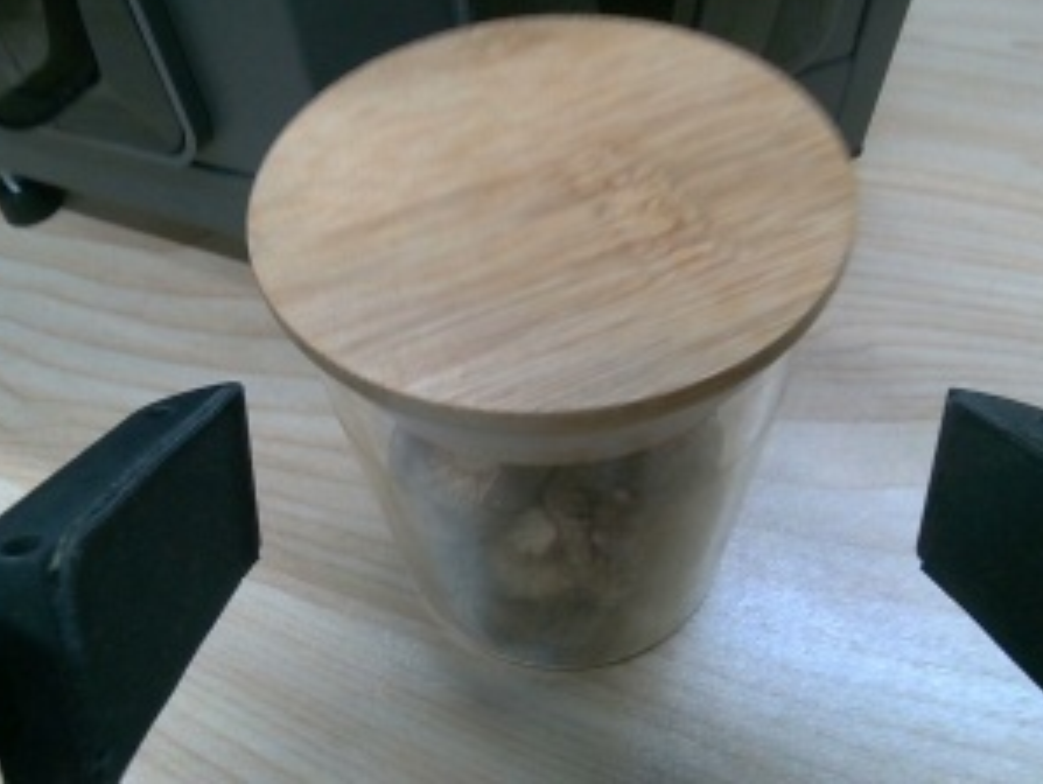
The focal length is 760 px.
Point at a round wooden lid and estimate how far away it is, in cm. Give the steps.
Position in the image: (554, 201)
Edges: (250, 224), (852, 224)
Apparent size = 852 - 250 = 602 px
True size ≈ 6.4 cm
Depth = focal length * true size / apparent size = 760 * 6.4 / 602 = 8.1 cm
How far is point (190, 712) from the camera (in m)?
0.137
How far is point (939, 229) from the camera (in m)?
0.198
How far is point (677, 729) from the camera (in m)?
0.130
